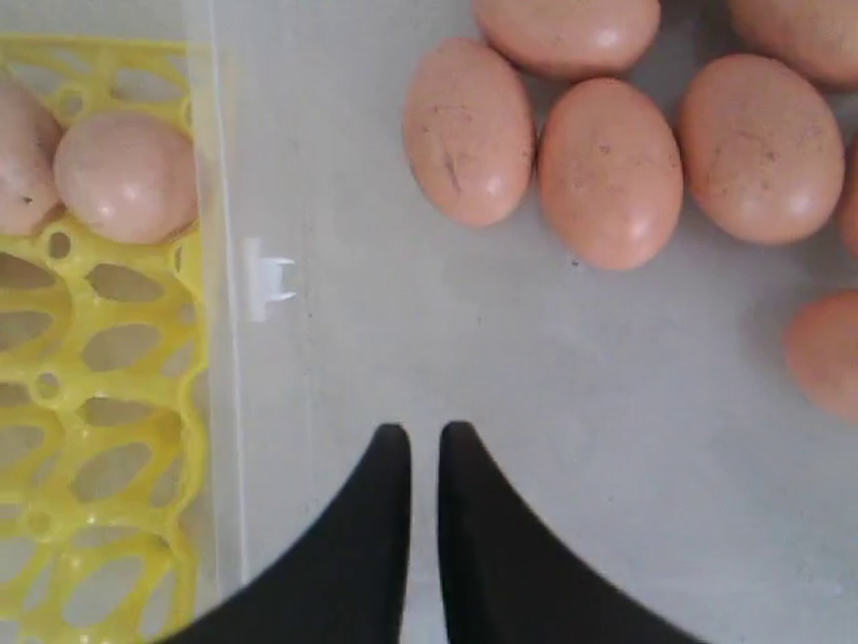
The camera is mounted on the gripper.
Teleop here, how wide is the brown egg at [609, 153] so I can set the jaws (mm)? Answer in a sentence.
From the image, the width of the brown egg at [609, 153] is estimated at 41 millimetres.
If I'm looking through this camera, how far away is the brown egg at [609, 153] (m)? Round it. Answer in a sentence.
Along the camera's viewing axis, the brown egg at [609, 153] is 0.19 metres out.
